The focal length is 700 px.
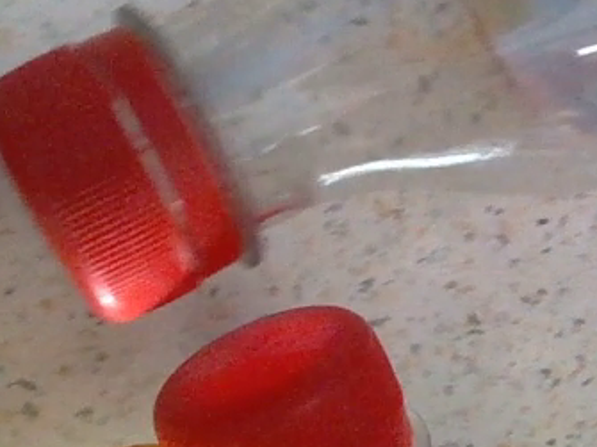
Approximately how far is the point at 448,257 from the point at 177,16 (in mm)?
65

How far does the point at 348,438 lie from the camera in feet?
0.288

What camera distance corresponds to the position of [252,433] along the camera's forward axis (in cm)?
8.6

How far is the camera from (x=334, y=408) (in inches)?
3.46

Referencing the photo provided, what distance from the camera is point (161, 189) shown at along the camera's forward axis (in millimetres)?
67

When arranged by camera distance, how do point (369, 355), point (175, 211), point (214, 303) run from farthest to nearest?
1. point (214, 303)
2. point (369, 355)
3. point (175, 211)

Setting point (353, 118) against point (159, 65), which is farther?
point (353, 118)

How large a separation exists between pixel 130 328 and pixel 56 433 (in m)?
0.020

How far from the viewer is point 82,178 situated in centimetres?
6.5

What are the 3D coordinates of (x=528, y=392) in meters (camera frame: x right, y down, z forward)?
(0.047, 0.035, 0.140)

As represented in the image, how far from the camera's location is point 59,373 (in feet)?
0.356

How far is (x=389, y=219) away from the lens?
126 mm

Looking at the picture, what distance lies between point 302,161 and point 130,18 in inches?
1.40

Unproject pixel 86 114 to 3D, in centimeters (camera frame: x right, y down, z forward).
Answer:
(-2.0, -1.0, 6.6)

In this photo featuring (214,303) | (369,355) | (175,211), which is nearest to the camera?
(175,211)

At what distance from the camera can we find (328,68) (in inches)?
4.68

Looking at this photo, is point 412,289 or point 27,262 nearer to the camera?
point 27,262

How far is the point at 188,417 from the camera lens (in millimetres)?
89

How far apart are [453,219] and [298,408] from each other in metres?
0.058

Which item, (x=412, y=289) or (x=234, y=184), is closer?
(x=234, y=184)

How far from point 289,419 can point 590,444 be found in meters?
0.092

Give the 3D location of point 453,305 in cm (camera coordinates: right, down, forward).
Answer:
(3.0, 1.6, 13.2)
